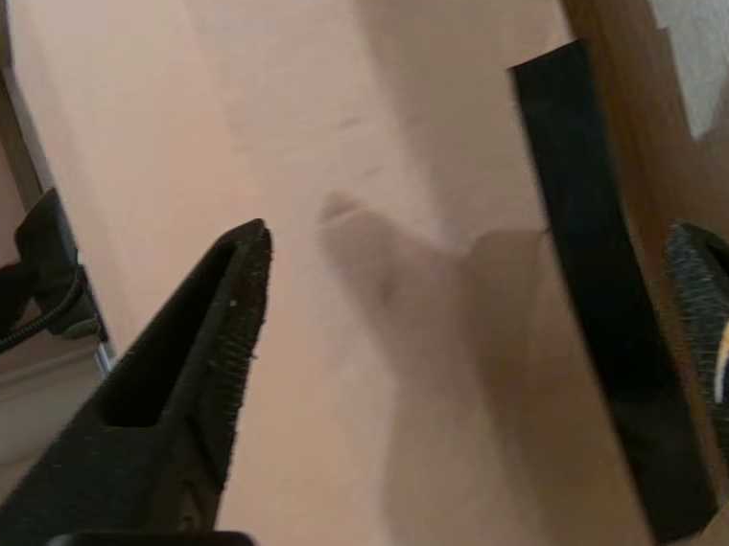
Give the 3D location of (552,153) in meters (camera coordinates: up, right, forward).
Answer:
(0.026, 0.041, 0.129)

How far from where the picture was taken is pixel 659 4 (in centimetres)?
17.6

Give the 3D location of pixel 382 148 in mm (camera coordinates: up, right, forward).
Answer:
(27, 4, 135)

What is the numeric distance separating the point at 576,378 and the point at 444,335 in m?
0.031

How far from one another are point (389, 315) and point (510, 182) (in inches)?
1.61

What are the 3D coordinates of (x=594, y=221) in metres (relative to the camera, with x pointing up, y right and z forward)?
(0.011, 0.049, 0.128)

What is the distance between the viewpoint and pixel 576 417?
0.134 m

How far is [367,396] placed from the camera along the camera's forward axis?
148mm

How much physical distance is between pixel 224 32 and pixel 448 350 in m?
0.094

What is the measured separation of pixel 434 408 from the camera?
14.1cm

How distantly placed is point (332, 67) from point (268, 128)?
0.025m

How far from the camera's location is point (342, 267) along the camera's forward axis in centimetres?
14.8

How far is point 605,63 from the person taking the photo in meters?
0.196

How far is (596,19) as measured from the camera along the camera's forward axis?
0.195 m

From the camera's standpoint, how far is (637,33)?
18.5cm

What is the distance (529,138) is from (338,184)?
45 mm

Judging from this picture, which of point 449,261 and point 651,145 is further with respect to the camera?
point 651,145

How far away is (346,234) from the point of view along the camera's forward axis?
14.5cm

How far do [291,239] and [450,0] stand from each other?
67mm

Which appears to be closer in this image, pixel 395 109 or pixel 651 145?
pixel 395 109

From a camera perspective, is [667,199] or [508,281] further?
[667,199]
